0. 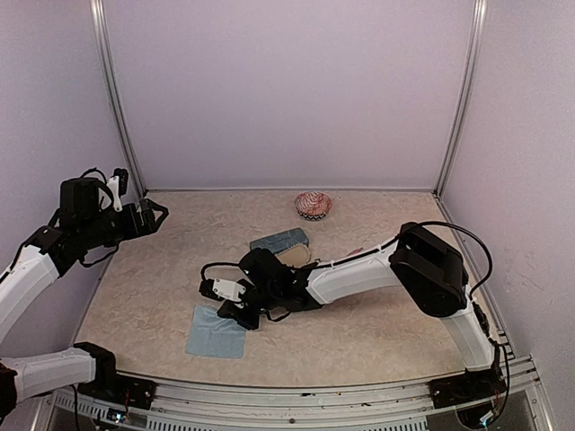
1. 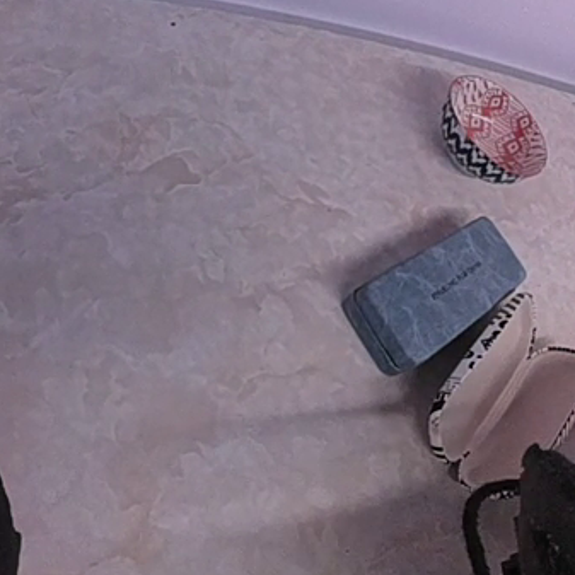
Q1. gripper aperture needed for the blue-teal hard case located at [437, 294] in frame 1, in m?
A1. Roughly 0.066 m

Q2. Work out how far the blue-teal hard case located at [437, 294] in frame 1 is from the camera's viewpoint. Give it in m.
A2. Roughly 0.414 m

